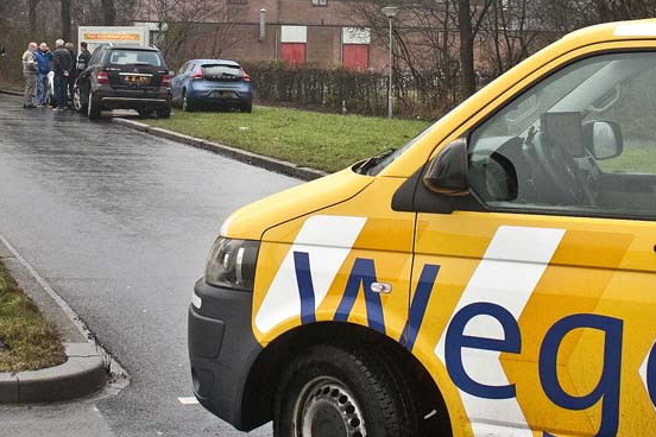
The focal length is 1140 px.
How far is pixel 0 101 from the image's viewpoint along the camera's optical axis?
33942 millimetres

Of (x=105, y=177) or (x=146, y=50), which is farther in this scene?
(x=146, y=50)

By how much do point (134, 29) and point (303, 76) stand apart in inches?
235

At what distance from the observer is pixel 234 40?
230 feet

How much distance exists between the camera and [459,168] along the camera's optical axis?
385 centimetres

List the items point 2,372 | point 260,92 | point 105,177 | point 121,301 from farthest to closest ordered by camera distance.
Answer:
1. point 260,92
2. point 105,177
3. point 121,301
4. point 2,372

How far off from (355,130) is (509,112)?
1962cm

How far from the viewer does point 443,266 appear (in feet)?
12.9

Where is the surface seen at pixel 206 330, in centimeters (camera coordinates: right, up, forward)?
(-48, -44, 451)

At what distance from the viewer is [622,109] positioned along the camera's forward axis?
3.94 meters

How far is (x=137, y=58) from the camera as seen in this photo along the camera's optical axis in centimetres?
2657

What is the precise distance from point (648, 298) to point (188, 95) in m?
27.6

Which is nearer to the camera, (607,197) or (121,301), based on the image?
(607,197)

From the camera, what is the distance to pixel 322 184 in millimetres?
4384

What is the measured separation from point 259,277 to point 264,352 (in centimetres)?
29

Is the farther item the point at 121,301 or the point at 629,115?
the point at 121,301

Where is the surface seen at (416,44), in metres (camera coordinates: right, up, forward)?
(2.97, 5.85, 38.43)

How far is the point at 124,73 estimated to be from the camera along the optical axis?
26.4 meters

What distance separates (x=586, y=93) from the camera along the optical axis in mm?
3964

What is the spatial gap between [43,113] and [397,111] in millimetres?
9827

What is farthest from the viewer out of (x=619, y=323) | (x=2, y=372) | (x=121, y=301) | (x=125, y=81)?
(x=125, y=81)

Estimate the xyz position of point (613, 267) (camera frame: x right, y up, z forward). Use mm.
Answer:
(910, -157, 3647)

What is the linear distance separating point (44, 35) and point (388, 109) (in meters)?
19.6
